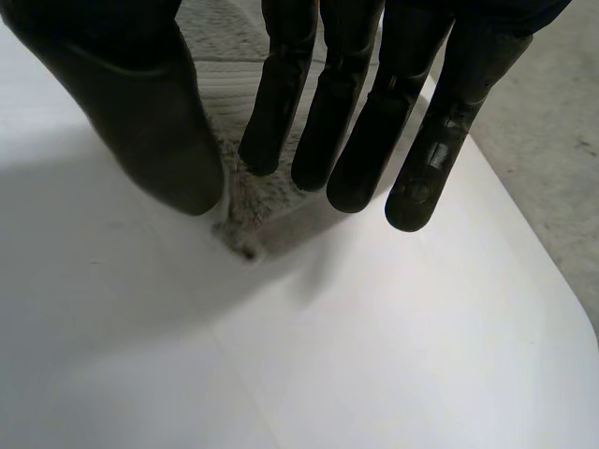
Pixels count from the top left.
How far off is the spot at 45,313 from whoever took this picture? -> roughly 10 cm
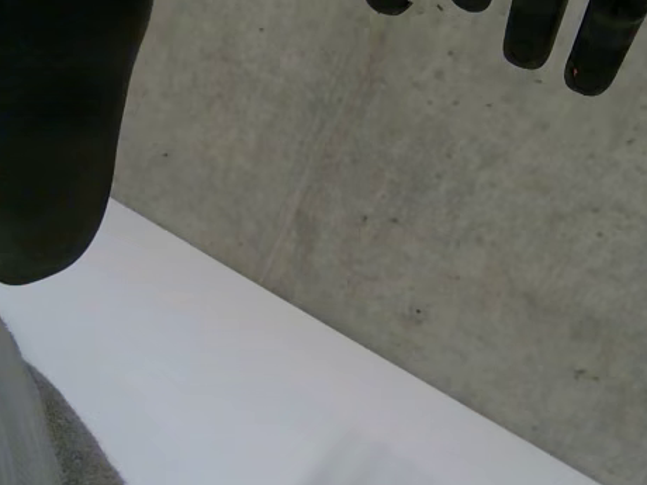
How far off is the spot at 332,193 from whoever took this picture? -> roughly 72 cm
